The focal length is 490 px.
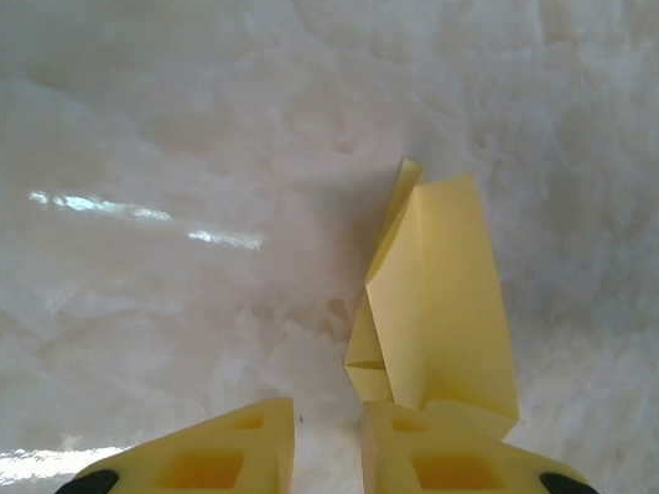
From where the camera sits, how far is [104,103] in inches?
6.08

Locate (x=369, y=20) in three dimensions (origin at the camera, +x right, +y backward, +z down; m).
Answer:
(0.017, -0.204, -0.096)

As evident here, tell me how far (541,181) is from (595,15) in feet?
0.35

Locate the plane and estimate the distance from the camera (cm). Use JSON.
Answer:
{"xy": [440, 302], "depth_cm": 19.9}

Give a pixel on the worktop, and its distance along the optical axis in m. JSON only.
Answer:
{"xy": [160, 129], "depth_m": 0.165}

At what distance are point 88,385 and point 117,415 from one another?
16 mm

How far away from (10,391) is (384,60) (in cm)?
18.9

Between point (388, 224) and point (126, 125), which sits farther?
point (388, 224)

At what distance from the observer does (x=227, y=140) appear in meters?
0.18

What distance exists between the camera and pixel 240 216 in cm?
18.7

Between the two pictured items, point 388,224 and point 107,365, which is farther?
point 388,224

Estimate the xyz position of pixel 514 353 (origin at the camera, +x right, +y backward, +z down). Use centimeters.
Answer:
(11.5, -30.4, 6.6)

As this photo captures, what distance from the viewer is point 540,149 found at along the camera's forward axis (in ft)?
0.93

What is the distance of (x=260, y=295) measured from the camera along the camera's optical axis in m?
0.20

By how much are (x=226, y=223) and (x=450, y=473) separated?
0.13 metres

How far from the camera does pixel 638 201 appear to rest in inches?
14.23

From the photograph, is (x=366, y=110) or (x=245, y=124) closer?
(x=245, y=124)

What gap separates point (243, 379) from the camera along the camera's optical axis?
0.654ft

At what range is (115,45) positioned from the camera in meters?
0.15
